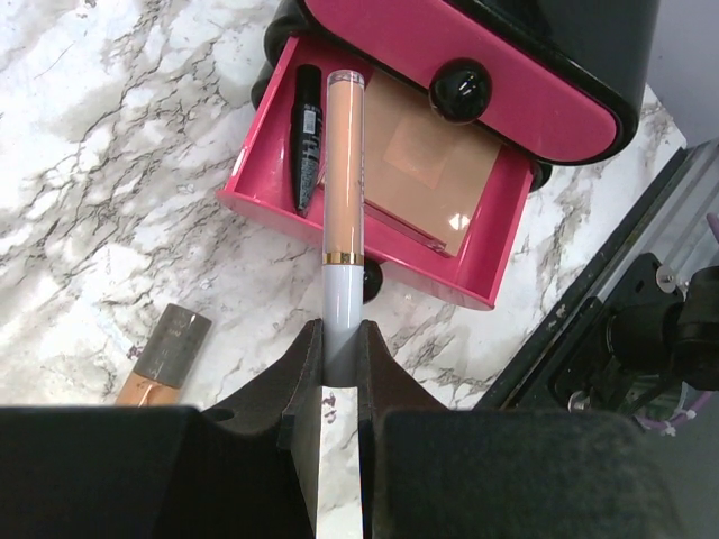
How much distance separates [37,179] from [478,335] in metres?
0.342

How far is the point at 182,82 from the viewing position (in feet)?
1.046

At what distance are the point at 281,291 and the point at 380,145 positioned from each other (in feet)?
0.415

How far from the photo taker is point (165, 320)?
0.270 metres

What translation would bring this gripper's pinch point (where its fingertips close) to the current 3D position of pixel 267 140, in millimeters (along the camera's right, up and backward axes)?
(-48, 95, -101)

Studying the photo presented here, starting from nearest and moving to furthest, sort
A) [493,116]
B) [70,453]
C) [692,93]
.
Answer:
[70,453], [493,116], [692,93]

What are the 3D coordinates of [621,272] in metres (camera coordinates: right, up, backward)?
(0.266, 0.003, -0.449)

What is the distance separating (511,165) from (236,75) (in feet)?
0.707

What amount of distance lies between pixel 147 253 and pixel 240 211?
0.092 m

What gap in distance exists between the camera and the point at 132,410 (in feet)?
0.111

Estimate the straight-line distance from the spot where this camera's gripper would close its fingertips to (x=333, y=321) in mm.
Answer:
9

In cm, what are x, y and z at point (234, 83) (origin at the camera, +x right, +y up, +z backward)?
(-9.8, 14.5, -33.3)

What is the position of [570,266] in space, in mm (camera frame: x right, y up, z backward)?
(202, 8, -429)

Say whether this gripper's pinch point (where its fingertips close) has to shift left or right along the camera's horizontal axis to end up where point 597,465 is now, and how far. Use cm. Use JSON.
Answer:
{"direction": "right", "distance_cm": 2.3}

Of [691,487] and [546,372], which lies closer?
[546,372]

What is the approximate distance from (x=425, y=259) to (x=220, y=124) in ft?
0.598

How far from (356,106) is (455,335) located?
26.1cm

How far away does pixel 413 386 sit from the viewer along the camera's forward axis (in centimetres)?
8.9

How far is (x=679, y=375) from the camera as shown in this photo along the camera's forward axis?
0.348m

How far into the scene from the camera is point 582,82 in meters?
0.205

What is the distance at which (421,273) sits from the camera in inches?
9.66

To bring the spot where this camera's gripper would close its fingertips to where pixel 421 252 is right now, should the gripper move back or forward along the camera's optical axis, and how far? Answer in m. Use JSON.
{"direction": "forward", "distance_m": 0.134}

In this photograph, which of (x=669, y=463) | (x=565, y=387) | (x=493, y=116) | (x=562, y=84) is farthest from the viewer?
(x=669, y=463)

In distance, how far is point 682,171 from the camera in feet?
1.699

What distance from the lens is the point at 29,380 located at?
0.854 feet

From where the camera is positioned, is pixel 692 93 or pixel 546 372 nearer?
pixel 546 372

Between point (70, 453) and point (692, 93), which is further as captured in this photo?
point (692, 93)
